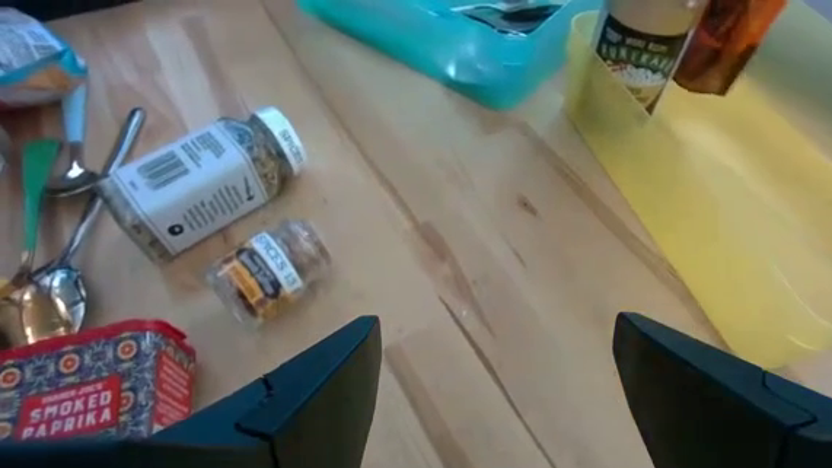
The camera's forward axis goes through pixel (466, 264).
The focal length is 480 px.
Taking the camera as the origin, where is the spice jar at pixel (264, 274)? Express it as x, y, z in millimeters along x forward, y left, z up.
[233, 98, -7]

